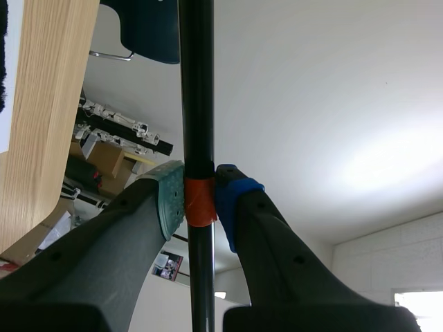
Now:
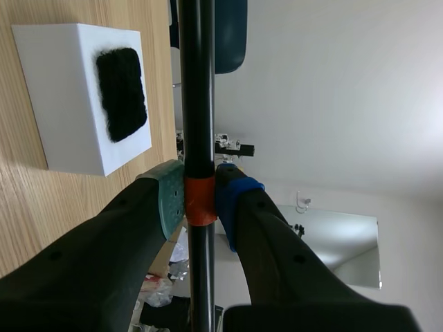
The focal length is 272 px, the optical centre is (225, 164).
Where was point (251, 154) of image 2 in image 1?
[167, 153]
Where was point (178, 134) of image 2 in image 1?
[92, 108]
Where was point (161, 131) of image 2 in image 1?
[51, 114]
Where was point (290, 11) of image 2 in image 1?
[250, 25]
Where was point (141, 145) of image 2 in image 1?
out of view
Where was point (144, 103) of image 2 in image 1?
[2, 84]
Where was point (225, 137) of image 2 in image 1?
[144, 127]
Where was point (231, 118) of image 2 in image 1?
[157, 109]
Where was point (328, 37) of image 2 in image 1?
[277, 66]
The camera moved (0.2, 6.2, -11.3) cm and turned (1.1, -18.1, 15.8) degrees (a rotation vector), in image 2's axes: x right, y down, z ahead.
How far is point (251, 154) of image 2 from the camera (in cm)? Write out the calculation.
Same point in image 1: (167, 153)
Lens distortion: small
With the camera's turn undone = (167, 153) rotated by (-1.1, 18.1, -15.8) degrees = (253, 163)
Parallax in y = 163 - 154 = 9 px, too small to triangulate
Depth by eye ≈ 196.1 cm
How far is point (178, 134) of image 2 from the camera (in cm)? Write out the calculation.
Same point in image 1: (92, 108)
Lens distortion: small
With the camera's turn undone = (92, 108) rotated by (-1.1, 18.1, -15.8) degrees = (178, 142)
Parallax in y = 142 - 134 = 8 px, too small to triangulate
Depth by eye ≈ 199.6 cm
